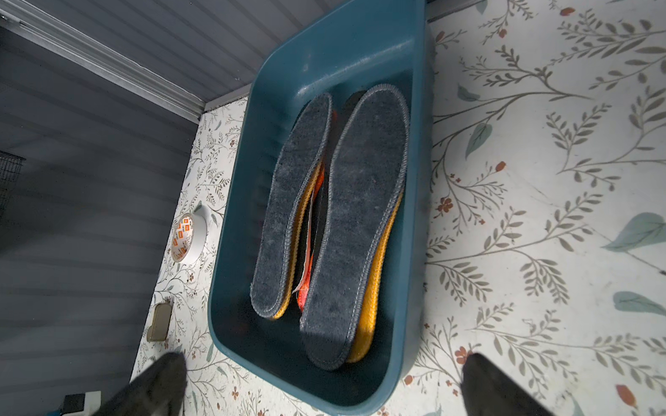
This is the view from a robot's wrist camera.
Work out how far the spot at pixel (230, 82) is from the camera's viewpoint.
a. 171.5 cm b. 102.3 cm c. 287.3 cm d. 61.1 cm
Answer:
d.
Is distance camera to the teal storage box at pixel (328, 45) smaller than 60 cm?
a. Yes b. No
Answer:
a.
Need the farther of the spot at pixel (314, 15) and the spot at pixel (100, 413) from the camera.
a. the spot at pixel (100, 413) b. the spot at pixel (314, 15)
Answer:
b.
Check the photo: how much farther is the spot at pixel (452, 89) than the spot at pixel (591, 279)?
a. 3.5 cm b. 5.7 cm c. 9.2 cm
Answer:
c.
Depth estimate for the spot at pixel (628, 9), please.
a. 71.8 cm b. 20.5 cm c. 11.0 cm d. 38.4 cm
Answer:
b.
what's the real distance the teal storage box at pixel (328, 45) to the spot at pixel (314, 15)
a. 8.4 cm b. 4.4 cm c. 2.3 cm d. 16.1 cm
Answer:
a.
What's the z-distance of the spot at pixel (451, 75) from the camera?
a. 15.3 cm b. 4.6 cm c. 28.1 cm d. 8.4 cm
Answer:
c.
